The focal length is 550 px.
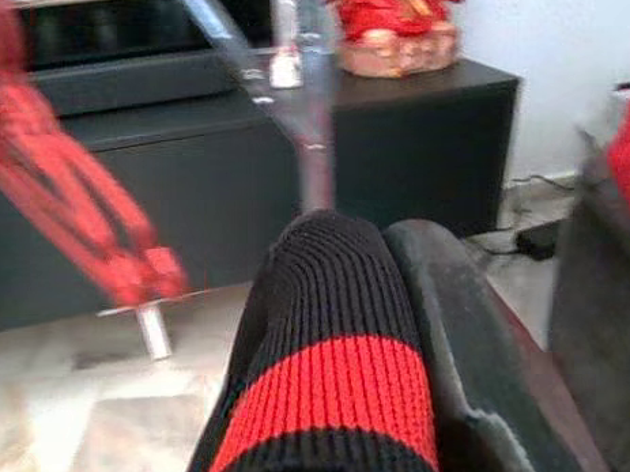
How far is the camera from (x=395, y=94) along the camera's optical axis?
1.03 meters

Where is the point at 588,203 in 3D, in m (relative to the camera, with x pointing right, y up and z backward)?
(0.399, 0.047, -0.821)

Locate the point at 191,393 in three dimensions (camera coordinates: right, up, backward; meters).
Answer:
(-0.260, -0.332, -1.134)

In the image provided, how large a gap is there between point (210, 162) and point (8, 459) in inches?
27.14

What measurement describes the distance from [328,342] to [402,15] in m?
1.17

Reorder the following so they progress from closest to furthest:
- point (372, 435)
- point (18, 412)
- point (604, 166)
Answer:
1. point (372, 435)
2. point (604, 166)
3. point (18, 412)

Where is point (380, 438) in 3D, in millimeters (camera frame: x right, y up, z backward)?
(8, -25, -66)

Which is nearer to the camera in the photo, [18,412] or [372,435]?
[372,435]

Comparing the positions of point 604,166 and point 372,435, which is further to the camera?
point 604,166

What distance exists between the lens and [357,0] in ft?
3.69

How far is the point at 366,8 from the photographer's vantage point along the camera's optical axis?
1.13 meters

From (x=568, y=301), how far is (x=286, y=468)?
92.6 cm

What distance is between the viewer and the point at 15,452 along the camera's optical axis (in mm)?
1023

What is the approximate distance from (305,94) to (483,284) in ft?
1.29

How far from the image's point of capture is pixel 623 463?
829 millimetres

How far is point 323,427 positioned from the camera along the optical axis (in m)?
0.07

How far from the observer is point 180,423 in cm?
106.5

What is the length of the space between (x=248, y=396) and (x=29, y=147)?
389 mm

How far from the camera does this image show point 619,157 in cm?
64.4

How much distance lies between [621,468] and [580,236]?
14.18 inches

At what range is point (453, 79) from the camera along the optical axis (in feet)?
3.62

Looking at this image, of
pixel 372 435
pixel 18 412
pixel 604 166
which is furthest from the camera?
pixel 18 412

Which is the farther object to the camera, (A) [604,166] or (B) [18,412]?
(B) [18,412]
